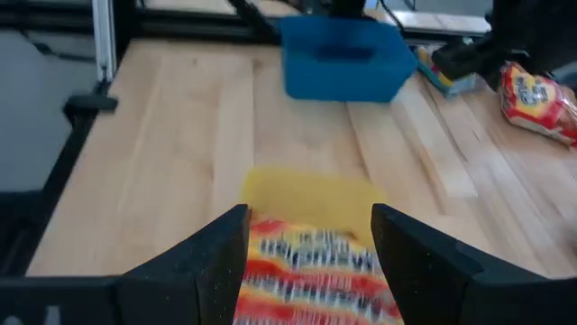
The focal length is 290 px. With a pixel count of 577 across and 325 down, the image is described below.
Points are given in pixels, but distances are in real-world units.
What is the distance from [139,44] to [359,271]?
0.476 m

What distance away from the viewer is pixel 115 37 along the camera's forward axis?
42.1 cm

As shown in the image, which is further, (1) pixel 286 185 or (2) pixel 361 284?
(1) pixel 286 185

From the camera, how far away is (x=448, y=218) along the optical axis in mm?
325

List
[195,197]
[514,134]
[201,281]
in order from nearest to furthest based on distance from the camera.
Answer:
[201,281] → [195,197] → [514,134]

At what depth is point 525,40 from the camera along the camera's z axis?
312 millimetres

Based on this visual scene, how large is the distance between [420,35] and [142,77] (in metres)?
0.506

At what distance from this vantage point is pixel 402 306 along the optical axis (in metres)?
0.084

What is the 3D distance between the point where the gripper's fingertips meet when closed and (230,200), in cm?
21.1

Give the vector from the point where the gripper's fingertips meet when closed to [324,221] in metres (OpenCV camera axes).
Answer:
(0.028, 0.041, 0.195)

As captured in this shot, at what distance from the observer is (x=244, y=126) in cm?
38.0

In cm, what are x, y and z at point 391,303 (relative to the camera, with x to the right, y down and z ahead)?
(6.1, 8.1, 17.0)

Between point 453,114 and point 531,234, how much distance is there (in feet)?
0.650

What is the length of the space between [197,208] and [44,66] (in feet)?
1.090

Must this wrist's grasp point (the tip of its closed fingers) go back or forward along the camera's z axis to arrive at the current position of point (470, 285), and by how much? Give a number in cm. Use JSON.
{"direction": "back", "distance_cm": 5.1}

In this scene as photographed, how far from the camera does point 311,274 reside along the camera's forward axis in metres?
0.176

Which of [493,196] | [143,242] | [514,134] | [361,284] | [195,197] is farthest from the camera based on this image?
[514,134]

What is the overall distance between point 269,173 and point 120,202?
0.156 metres

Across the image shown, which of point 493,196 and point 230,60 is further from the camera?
point 230,60

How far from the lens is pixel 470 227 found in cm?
32.2

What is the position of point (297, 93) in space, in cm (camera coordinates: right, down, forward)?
(1.6, -10.1, 41.7)

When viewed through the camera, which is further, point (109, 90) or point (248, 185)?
point (109, 90)

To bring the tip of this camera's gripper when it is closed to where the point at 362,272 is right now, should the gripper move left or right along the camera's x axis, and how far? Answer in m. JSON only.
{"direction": "right", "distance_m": 0.038}

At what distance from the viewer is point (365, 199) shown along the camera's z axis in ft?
1.076

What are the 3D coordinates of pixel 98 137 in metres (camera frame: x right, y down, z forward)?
(-0.221, -0.031, 0.341)

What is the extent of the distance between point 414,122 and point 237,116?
25.4cm

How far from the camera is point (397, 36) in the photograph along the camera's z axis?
44.9 cm
